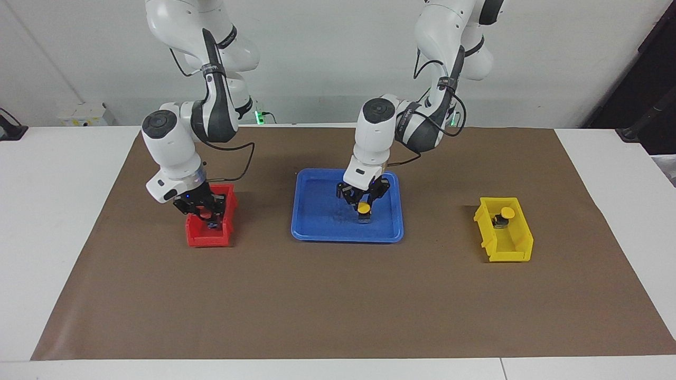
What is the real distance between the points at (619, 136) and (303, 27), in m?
1.412
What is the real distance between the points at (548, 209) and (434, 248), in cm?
41.9
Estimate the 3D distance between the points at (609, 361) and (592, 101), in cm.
179.7
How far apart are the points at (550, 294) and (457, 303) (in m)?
0.265
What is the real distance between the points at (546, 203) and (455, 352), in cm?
59.0
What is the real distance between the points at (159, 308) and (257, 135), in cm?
65.1
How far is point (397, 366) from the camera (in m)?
0.775
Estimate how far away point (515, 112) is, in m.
2.041
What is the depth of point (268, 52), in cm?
165.6
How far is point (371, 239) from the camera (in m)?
0.953
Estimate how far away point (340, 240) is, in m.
0.959
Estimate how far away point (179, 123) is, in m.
0.663
